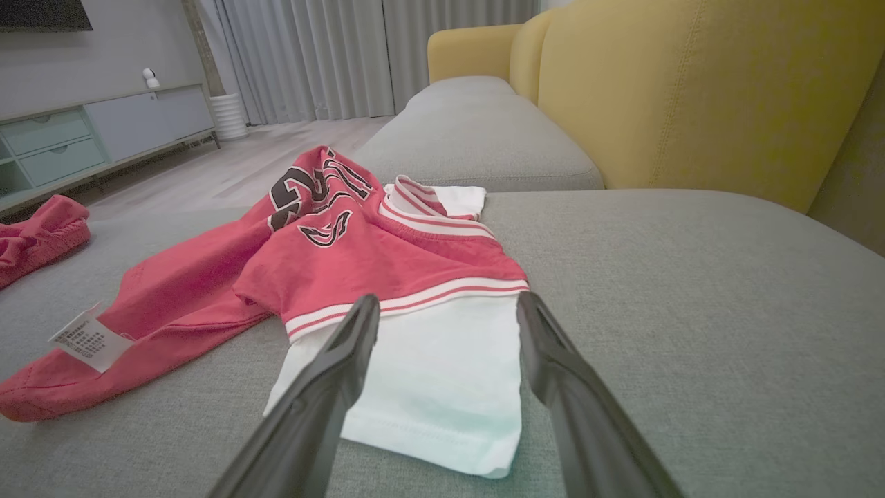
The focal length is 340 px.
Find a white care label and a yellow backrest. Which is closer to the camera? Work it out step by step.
White care label: at (87, 341), depth ≈ 19.1 cm
Yellow backrest: at (702, 92), depth ≈ 47.6 cm
Comparison: 19.1 < 47.6
Closer to the camera: white care label
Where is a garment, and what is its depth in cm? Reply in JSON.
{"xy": [63, 213], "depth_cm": 37.7}
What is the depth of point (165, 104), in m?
2.25
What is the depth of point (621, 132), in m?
0.62
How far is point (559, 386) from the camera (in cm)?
7.7
